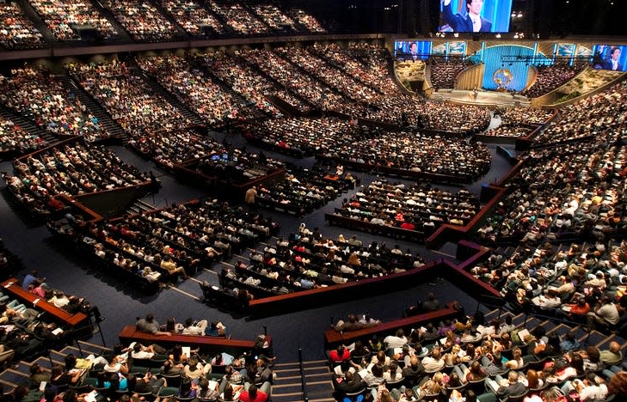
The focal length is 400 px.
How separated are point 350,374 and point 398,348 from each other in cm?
159

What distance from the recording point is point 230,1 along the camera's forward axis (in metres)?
54.9

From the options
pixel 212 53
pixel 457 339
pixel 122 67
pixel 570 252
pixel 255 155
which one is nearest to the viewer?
pixel 457 339

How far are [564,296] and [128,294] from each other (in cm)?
1256

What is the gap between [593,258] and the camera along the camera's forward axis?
11406 millimetres

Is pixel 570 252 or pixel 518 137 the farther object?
pixel 518 137

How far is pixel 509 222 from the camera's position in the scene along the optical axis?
16.3 meters

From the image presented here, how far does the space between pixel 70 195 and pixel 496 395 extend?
62.0 ft

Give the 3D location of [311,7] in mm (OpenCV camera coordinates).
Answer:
(-285, -31172, 63306)

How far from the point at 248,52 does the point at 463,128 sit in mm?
29320

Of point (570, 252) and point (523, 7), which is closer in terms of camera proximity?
point (570, 252)

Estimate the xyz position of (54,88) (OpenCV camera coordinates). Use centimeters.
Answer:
(-2137, -927, 3271)

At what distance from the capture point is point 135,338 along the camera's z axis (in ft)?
32.2

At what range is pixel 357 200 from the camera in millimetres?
19449

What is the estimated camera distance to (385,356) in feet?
28.3

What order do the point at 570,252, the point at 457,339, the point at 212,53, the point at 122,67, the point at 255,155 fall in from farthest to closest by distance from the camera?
the point at 212,53
the point at 122,67
the point at 255,155
the point at 570,252
the point at 457,339

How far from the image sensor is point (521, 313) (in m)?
10.8

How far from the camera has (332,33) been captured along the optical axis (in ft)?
196

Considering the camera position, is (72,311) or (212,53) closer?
(72,311)

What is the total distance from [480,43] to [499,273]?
5067cm

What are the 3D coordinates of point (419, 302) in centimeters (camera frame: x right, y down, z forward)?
(297, 285, 1119)

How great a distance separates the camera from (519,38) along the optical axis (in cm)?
5013

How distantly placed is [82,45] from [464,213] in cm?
3713
